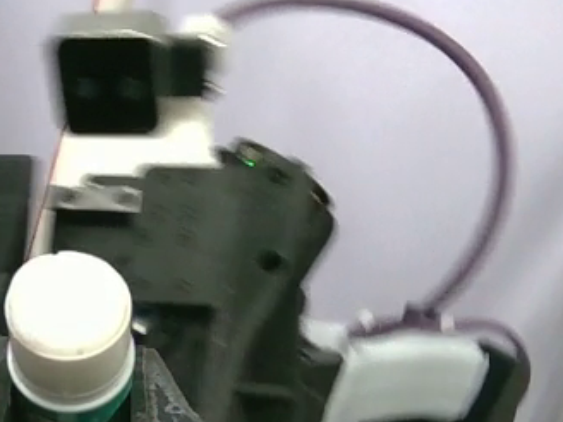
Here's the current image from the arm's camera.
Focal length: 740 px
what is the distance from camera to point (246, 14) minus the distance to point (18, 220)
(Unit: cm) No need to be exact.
61
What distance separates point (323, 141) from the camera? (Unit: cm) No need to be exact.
88
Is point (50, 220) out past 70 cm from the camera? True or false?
False
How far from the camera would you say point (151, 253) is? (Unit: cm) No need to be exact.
26
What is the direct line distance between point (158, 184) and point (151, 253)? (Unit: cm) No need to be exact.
3
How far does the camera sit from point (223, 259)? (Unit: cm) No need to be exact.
25
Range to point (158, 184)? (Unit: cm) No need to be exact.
27
